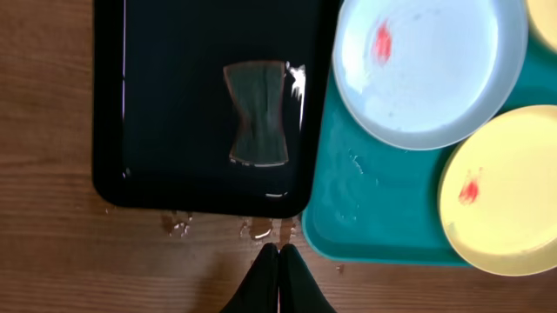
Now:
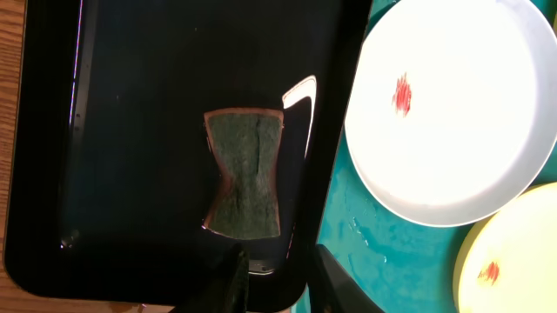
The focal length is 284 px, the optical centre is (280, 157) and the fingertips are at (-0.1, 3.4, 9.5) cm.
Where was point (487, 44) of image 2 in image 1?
out of view
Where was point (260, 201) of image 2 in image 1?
[271, 134]
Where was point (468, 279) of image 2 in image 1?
[449, 196]
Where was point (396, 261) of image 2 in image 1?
[387, 183]
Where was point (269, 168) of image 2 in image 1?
[276, 107]
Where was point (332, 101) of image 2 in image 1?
[321, 50]
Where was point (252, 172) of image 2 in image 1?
[263, 111]
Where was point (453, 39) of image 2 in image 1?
out of view
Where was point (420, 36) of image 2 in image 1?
out of view
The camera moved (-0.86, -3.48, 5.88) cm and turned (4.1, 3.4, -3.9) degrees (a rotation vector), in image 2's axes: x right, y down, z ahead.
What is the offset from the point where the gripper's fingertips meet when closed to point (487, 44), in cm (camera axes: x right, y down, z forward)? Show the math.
Same point in image 1: out of view, so can't triangulate
Depth by eye ≈ 22.1 cm
Right of the camera ≈ 16.4 cm
Down from the camera ≈ -8.9 cm
Offset = (right, down, depth) - fingertips = (16.4, -8.9, 22.1) - (-0.1, 3.4, 9.5) = (16.5, -12.3, 12.6) cm
Between the fingers? no
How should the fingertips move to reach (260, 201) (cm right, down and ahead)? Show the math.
Same point in image 1: (271, 134)
Lens distortion: small
With the camera's turn undone = (271, 134) rotated by (-4.1, -3.4, 3.9) degrees = (255, 153)
Parallax in y = 153 - 201 = -48 px
Pixels from centre = 153 - 157 = -4 px
Depth = (focal length * move down - pixels from centre * move ahead) / parallax = (284 * (-3.48) - (-4) * 5.88) / (-48) = (-988.32 - (-23.52)) / (-48) = -964.8 / (-48) = 20.1 cm
Right of the camera = (x - centre x) * depth / focal length = (260 - 280) * 20.1 / 284 = -1.4 cm
Down from the camera = (y - centre y) * depth / focal length = (201 - 157) * 20.1 / 284 = 3.1 cm
Offset = (right, down, depth) - fingertips = (-1.4, 3.1, 20.1) - (-0.1, 3.4, 9.5) = (-1.3, -0.3, 10.6) cm
Between the fingers? no
